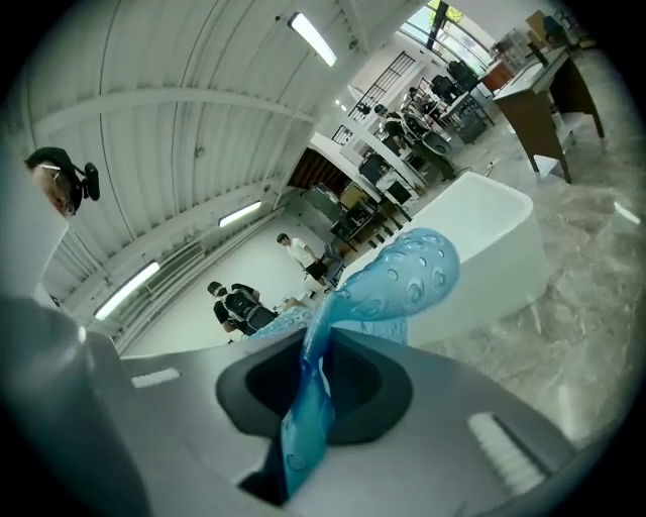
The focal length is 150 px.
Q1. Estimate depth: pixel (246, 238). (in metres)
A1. About 4.212m

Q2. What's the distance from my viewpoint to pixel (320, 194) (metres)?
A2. About 4.096m

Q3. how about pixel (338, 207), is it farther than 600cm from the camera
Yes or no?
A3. No

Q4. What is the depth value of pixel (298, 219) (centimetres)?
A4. About 581.3cm

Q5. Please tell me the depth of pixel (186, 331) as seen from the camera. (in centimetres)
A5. About 231.0cm

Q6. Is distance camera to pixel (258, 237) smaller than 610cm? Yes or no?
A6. Yes

